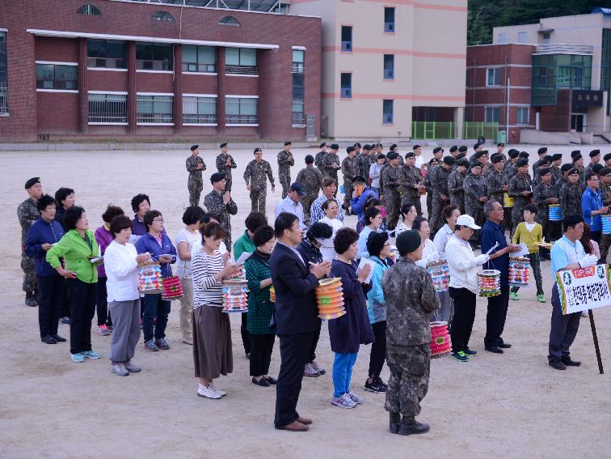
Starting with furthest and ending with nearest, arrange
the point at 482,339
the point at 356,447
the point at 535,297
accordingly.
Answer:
the point at 535,297 → the point at 482,339 → the point at 356,447

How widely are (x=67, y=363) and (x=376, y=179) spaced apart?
13.1 m

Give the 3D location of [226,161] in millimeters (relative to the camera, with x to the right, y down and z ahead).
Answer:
(-2053, -1769, 21210)

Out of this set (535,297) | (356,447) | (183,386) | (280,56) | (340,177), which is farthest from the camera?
(280,56)

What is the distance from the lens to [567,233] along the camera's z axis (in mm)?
9048

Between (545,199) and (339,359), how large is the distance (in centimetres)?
948

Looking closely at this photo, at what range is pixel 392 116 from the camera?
61.7 metres

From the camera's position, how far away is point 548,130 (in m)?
70.3

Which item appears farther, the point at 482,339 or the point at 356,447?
the point at 482,339

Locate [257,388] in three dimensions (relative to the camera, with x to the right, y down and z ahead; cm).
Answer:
(-49, 163, 835)

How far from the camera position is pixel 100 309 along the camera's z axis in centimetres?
1040

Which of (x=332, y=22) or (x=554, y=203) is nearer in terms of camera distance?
(x=554, y=203)

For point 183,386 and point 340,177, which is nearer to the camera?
point 183,386

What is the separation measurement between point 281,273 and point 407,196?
11.7 metres

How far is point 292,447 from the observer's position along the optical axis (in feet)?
21.9

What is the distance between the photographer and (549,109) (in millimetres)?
69597

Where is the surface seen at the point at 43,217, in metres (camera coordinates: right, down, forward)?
(-3.18, -0.15, 9.91)

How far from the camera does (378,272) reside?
806 centimetres

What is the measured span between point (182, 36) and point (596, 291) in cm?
4830

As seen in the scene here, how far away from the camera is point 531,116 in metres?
69.6

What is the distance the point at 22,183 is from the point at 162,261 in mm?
19254

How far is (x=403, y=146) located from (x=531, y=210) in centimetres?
4696

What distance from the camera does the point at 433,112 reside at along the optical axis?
6702cm
